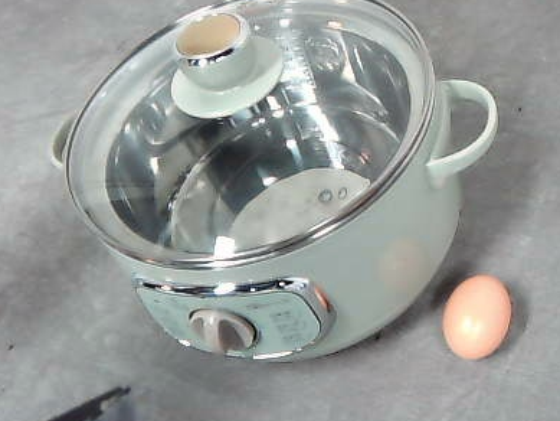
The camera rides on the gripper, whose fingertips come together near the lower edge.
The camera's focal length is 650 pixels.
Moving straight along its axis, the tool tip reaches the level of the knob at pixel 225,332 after 22.5 centimeters.
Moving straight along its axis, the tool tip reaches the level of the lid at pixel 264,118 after 39.0 centimeters.
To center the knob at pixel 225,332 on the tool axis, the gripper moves 8.5 centimeters left and 9.3 centimeters down.
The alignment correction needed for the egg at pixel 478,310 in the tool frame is 6.8 centimeters right and 9.6 centimeters down.
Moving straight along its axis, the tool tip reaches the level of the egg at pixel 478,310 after 26.2 centimeters.
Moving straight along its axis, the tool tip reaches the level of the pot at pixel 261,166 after 40.1 centimeters.
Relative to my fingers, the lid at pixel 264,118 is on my left.
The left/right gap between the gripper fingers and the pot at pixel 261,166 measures 8.8 centimeters left.
